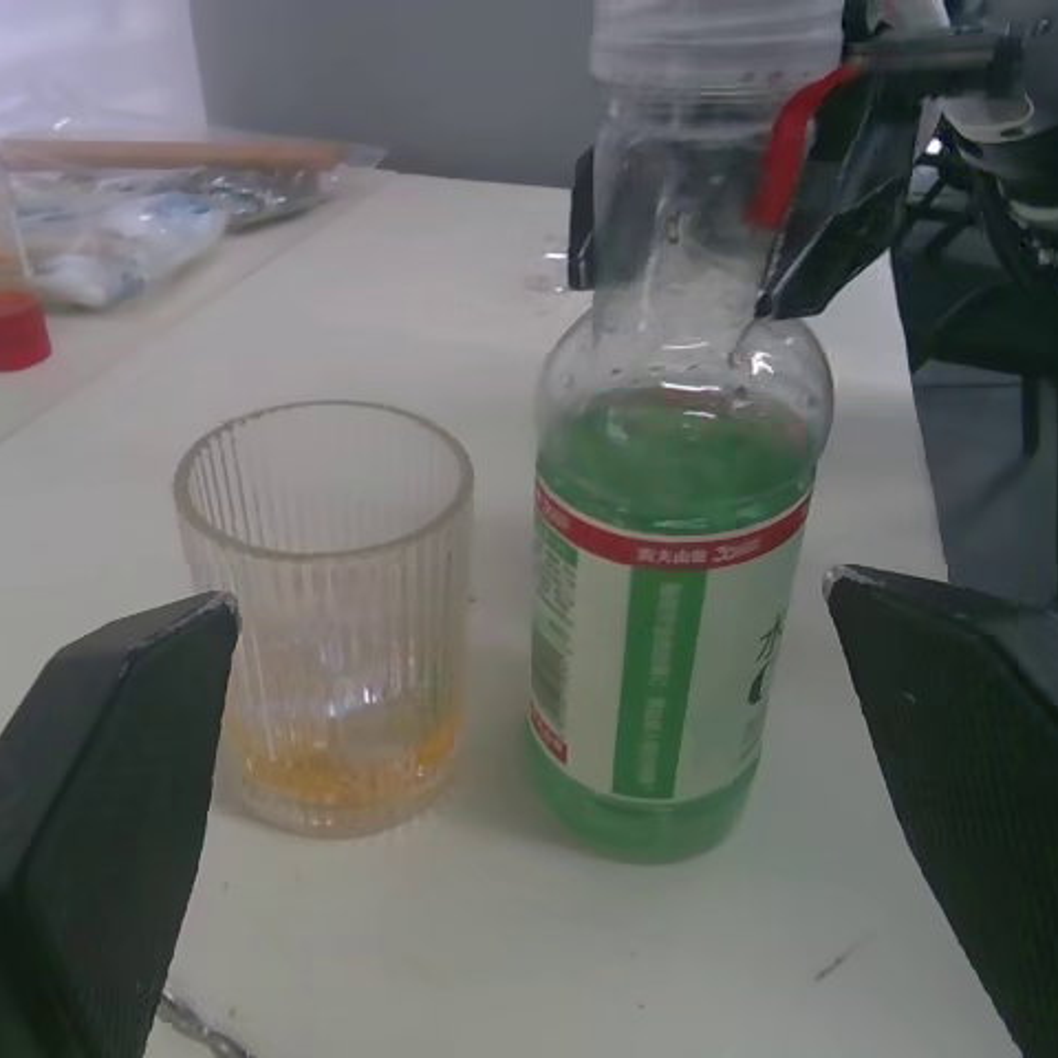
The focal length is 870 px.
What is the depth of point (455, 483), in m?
0.205
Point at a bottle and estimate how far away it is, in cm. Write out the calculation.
Pixel: (682, 408)
Edge pixels: (537, 424), (828, 434)
Size in the image = sqrt((828 - 537)**2 + (434 - 424)**2) = 291 px
Real size ~ 5.6 cm
Distance = focal length * real size / size in the image = 870 * 5.6 / 291 = 16.7 cm
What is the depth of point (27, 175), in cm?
61.6
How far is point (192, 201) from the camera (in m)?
0.539
